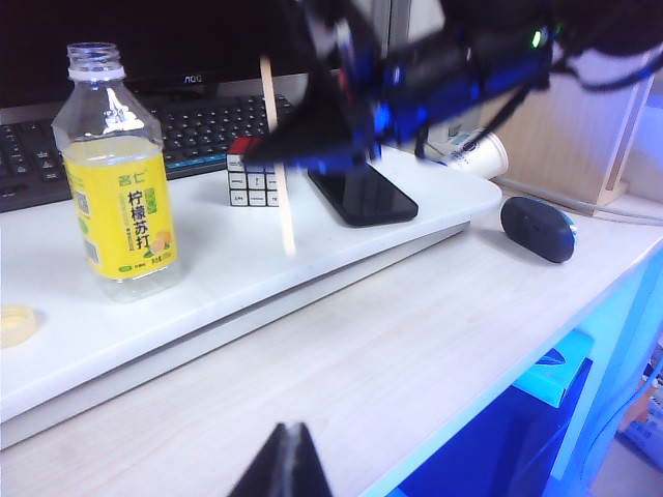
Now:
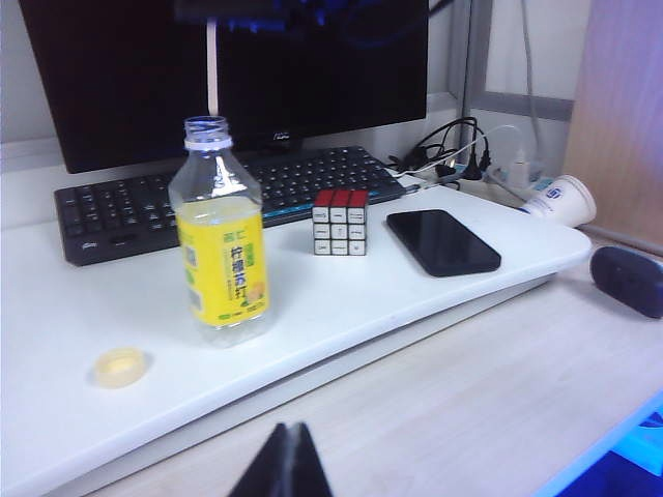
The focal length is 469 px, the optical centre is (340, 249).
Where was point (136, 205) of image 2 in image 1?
[26, 152]
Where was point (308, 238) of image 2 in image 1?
[224, 189]
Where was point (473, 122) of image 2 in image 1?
hidden
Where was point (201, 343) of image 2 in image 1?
[102, 298]
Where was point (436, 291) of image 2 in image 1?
[354, 240]
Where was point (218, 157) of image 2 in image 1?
[108, 89]
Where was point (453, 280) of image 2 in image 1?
[370, 229]
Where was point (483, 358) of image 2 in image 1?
[399, 305]
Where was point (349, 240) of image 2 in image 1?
[267, 191]
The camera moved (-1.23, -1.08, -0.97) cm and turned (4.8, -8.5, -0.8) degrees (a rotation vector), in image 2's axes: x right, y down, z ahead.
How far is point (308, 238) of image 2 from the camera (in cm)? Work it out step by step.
Same point in image 1: (224, 189)
Lens distortion: small
Corrected for the turn = (224, 189) rotated by (-4.8, 8.5, 0.8) degrees = (297, 229)
Disparity in x = 297 - 308 = -11 px
Pixels from centre = 297 - 340 = -43 px
Depth = (focal length × move right - pixels from centre × move ahead) / disparity = (469 × (-1.23) - (-43) × (-0.97)) / (-11) = (-576.87 - 41.71) / (-11) = -618.58 / (-11) = 56.2 cm
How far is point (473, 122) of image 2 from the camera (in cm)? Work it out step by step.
Same point in image 1: hidden, so can't triangulate
Depth by eye ≈ 92.2 cm
